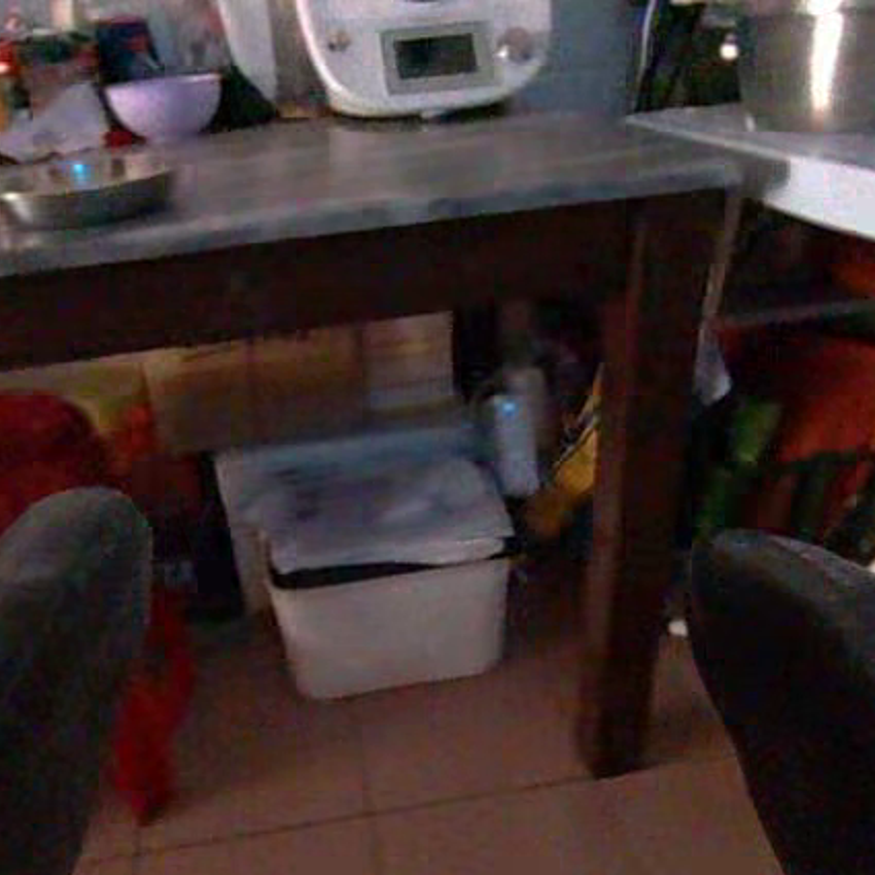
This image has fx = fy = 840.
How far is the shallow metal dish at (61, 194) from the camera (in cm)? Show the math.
Physical size ≈ 12.6 cm
Opposite edges: (1, 203), (170, 179)
Size in pixels = √((170 - 1)² + (203 - 179)²) = 171 px
Distance from the camera = focal length · physical size / size in pixels = 840 · 12.6 / 171 = 61.9 cm
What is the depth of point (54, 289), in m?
0.612
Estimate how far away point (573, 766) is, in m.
1.057
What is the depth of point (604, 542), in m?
0.863
